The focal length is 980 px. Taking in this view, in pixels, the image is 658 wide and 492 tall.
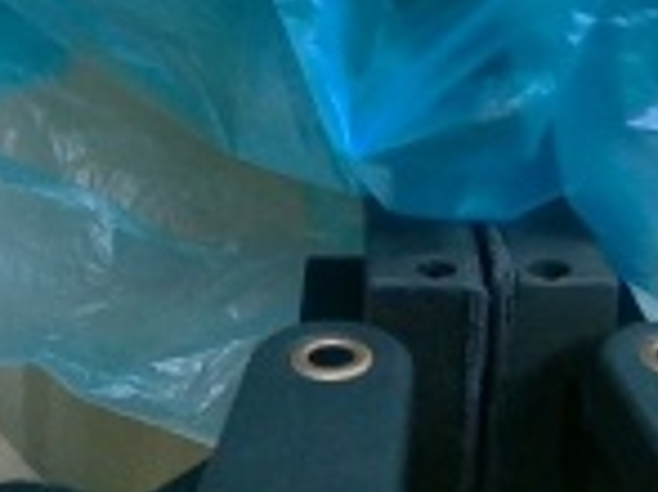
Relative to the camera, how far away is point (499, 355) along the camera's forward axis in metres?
0.08

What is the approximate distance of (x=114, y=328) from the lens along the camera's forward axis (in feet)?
0.47

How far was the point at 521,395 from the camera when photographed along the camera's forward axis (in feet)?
0.27

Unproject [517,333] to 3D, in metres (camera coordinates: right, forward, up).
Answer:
(0.016, 0.082, -0.007)

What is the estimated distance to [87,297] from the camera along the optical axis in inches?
5.49

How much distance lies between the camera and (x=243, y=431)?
0.217 ft

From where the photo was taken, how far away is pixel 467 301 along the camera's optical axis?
82mm

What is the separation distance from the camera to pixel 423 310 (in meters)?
0.08

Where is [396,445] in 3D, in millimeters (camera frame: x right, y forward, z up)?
(4, 65, -13)

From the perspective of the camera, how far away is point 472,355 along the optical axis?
0.271 feet

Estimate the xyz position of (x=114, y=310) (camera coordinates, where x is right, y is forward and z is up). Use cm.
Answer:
(-3.0, 14.0, -0.9)

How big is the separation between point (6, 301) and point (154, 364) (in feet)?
0.08

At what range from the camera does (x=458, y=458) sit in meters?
0.08
